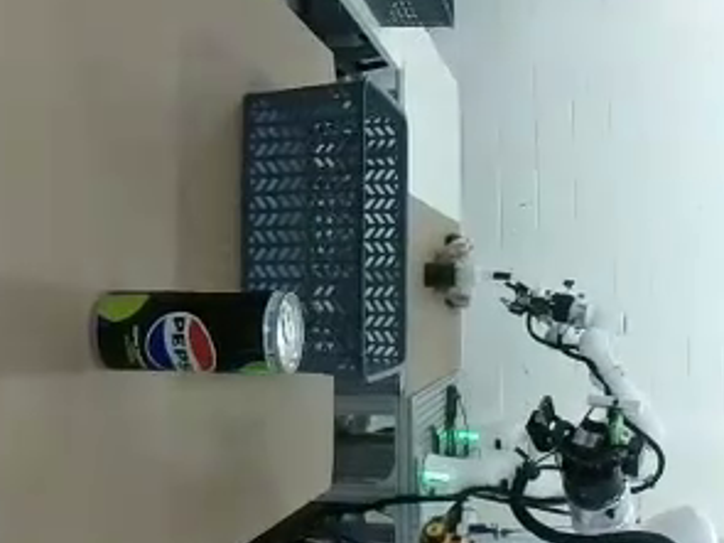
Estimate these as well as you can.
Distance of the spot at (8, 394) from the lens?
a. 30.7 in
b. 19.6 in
b.
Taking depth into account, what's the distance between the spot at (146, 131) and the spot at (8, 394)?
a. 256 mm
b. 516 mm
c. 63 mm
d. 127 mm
a.
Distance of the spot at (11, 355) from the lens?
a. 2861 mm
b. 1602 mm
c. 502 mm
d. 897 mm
c.
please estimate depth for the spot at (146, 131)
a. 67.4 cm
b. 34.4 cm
a.
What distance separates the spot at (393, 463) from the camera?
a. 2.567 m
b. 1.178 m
a.
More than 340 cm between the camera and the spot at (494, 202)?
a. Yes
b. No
a.
